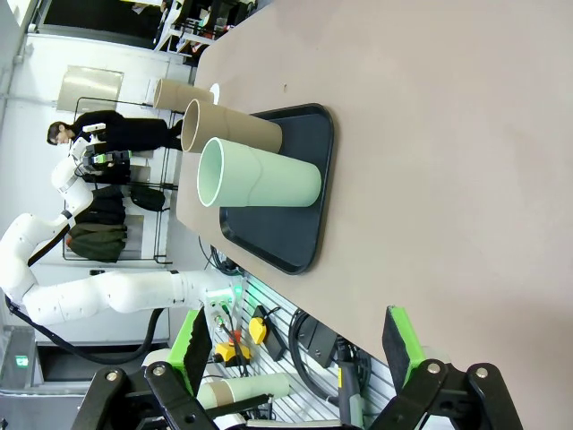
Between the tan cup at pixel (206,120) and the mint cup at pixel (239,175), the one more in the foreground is the mint cup.
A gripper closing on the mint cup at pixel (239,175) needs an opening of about 7.2 centimetres.
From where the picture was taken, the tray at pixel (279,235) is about 54.8 centimetres away.
